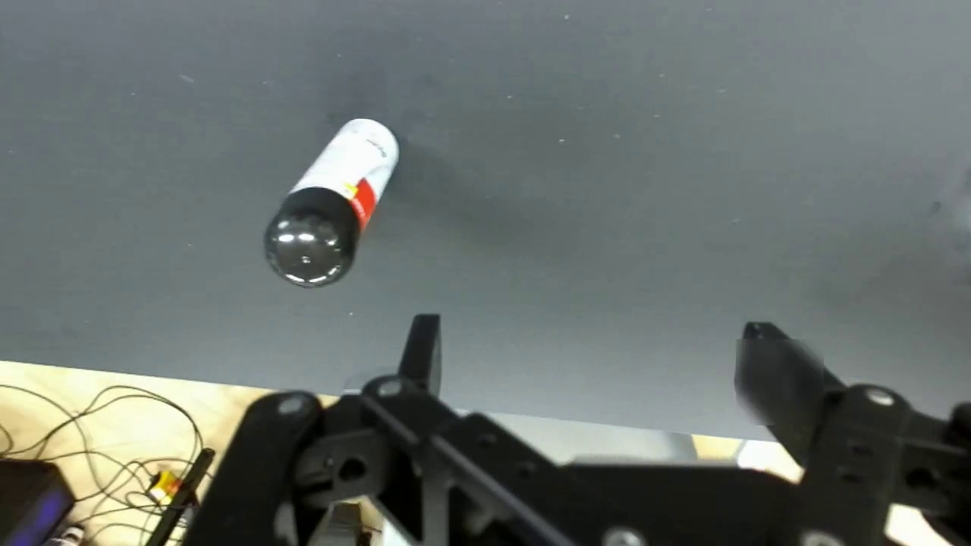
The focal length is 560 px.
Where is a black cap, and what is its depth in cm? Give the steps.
Position in the image: (312, 233)
Edge pixels: (287, 279), (341, 197)
Apparent size = sqrt((341 - 287)^2 + (279 - 197)^2) = 98 px
Physical size: about 6.1 cm
Depth = focal length * physical size / apparent size = 560 * 6.1 / 98 = 34.9 cm
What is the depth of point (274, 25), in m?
0.428
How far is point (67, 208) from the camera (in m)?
0.532
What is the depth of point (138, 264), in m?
0.566
